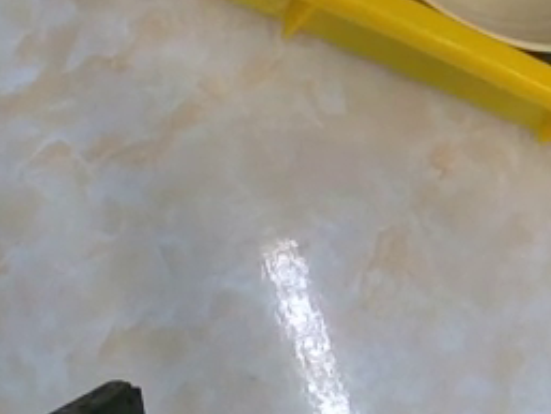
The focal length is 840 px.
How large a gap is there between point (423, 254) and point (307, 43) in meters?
0.099

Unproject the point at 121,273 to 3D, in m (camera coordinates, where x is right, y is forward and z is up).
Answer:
(-0.055, 0.310, -0.024)

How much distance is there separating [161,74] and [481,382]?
0.182m

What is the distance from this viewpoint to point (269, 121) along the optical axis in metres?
0.339

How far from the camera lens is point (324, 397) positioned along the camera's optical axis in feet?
1.072

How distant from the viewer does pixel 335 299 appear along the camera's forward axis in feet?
1.100

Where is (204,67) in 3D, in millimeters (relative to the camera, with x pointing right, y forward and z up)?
(-26, 334, 53)

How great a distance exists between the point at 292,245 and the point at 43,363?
0.102 meters

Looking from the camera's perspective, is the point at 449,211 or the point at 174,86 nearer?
the point at 174,86

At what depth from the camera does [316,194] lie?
0.341 meters

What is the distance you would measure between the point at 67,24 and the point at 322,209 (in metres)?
0.116

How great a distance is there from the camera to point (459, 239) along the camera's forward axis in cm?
35.9

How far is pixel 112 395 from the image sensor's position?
13.7 cm

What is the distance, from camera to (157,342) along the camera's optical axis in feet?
1.015

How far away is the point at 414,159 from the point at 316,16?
7.5 cm

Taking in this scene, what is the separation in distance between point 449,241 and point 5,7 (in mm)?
193

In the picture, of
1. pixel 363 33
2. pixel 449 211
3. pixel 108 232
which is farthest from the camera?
pixel 449 211

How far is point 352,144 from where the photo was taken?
0.349m

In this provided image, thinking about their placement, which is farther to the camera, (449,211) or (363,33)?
(449,211)

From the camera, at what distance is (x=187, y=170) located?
1.064 ft

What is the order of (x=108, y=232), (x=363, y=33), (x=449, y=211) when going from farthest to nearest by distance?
(x=449, y=211)
(x=363, y=33)
(x=108, y=232)

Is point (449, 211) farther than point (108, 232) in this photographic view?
Yes

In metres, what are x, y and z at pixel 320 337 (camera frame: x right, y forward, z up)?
(0.018, 0.330, -0.052)
